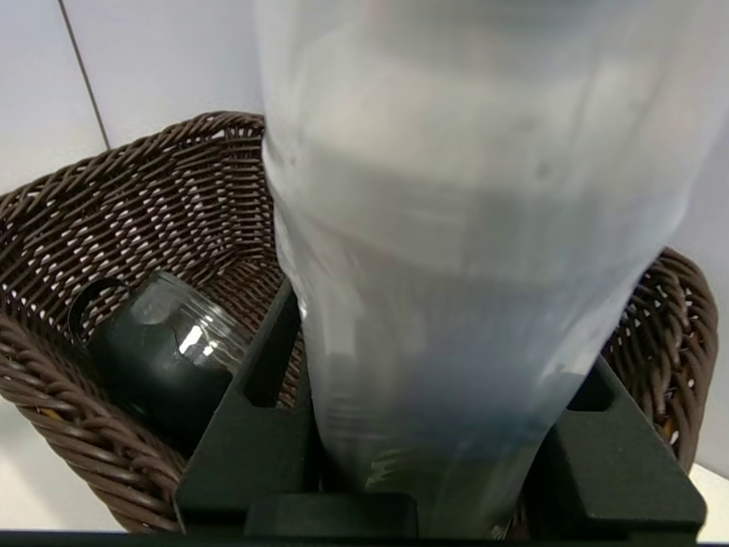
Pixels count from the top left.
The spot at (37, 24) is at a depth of 42.6 centimetres.
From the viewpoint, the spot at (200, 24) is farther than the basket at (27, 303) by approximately 11.2 centimetres.
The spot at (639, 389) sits 16.1 centimetres from the camera.
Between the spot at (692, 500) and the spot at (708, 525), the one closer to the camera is the spot at (692, 500).
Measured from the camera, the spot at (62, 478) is 24.1 centimetres away.
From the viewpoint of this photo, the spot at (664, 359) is 16.1 centimetres away.
